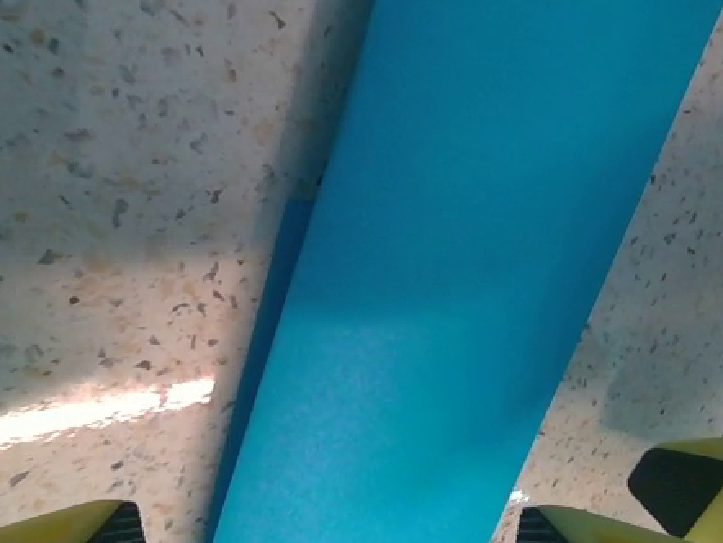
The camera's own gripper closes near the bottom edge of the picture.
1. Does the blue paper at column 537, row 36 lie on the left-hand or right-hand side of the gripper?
right
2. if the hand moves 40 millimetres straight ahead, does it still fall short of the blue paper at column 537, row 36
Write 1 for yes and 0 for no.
1
